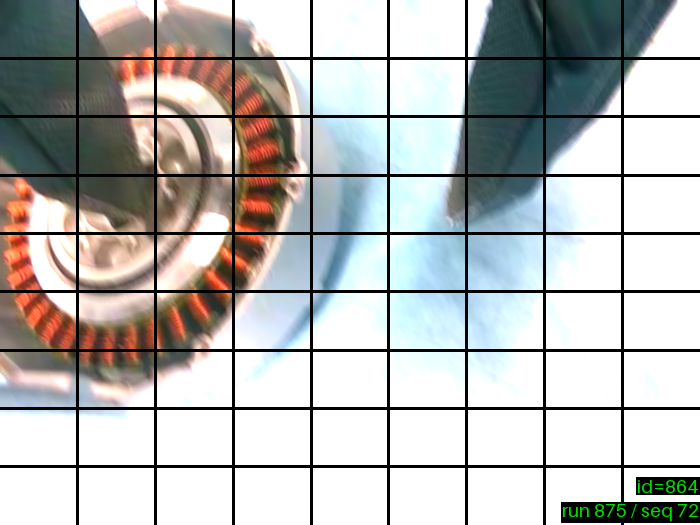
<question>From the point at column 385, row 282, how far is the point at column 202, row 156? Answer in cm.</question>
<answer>About 5.2 centimetres.</answer>
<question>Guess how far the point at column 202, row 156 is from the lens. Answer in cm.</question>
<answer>About 10.2 centimetres.</answer>
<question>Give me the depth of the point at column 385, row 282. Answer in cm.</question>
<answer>About 11.4 centimetres.</answer>
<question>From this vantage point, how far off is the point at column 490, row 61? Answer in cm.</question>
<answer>About 7.4 centimetres.</answer>
